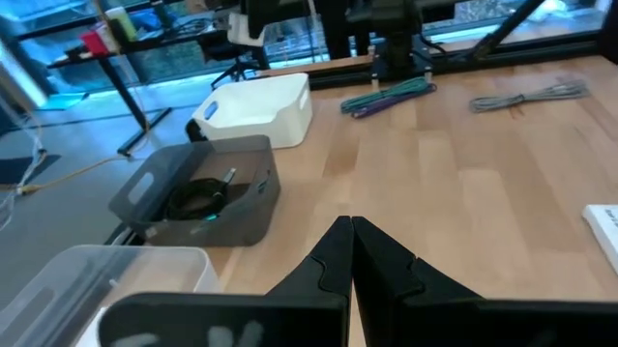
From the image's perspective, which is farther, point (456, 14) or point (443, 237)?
point (456, 14)

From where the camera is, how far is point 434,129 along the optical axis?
1.648 feet

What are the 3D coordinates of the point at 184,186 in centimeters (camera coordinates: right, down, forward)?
(-20.1, 2.0, 50.7)

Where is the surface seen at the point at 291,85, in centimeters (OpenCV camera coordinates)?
(-3.3, -16.9, 60.6)

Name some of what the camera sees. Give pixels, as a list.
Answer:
- coiled black cable [196,200]

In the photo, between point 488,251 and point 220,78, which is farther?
point 220,78

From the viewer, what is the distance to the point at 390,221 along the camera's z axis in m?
0.376

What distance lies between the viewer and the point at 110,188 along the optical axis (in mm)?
2324

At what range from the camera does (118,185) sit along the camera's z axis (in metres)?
2.350

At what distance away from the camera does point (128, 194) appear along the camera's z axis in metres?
0.424

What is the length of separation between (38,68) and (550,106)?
205.38 inches

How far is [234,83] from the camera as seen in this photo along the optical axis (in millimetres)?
636

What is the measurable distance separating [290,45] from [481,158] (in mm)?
2790

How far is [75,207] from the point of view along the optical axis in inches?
87.97

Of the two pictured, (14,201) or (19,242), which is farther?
(14,201)

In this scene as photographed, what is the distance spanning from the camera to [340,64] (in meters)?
0.802

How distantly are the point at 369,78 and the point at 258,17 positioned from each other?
14.39 inches

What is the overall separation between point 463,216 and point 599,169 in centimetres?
17.6
